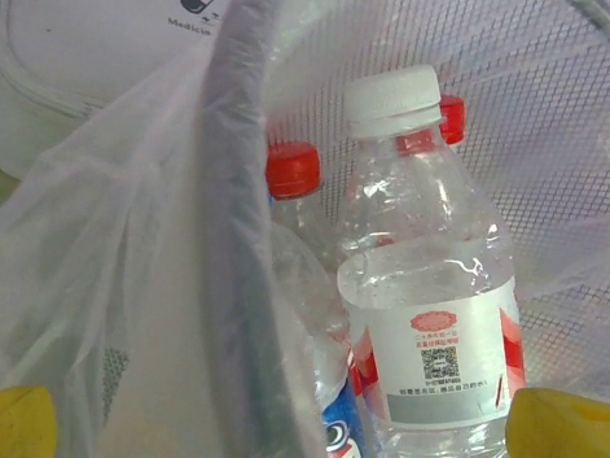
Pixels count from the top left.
camera depth of the spot at pixel [573, 347]: 24.8 centimetres
camera range to the spot at pixel [551, 306]: 25.1 centimetres
the spot at pixel [494, 16] distance to camera: 20.1 centimetres
lens-to-spot at pixel [583, 411] distance: 8.2 centimetres
real distance the spot at pixel [573, 347] to the spot at pixel [323, 327]: 13.2 centimetres
farther of the spot at pixel [323, 327] and the spot at pixel [20, 421]: The spot at pixel [323, 327]
3D dist the spot at pixel [433, 178] to the spot at pixel [20, 421]: 14.7 centimetres
